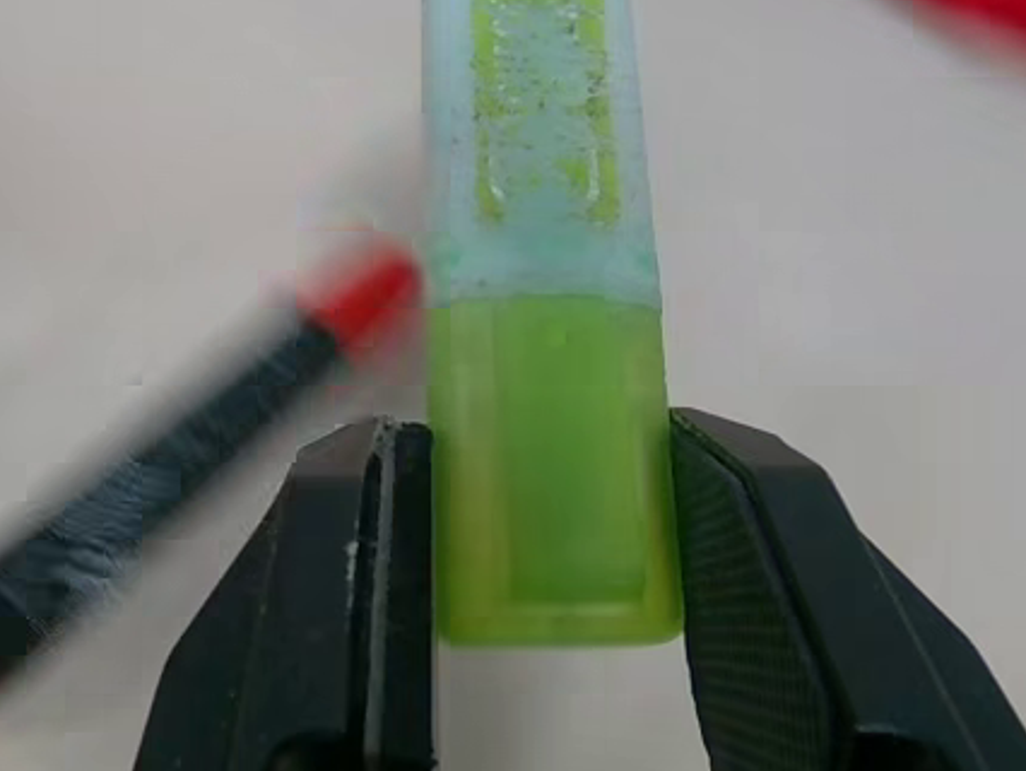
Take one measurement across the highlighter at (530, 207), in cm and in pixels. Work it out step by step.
Physical size: about 2.3 cm
Edge pixels: (429, 211), (648, 203)
Apparent size = sqrt((648 - 429)^2 + (211 - 203)^2) = 219 px
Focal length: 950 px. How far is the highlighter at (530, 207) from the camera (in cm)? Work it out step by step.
Depth = focal length * physical size / apparent size = 950 * 2.3 / 219 = 10.0 cm
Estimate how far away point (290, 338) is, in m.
0.192
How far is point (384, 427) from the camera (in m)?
0.085
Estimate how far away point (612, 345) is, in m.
0.094
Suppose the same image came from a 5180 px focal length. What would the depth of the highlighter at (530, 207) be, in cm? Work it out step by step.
Depth = focal length * physical size / apparent size = 5180 * 2.3 / 219 = 54.4 cm
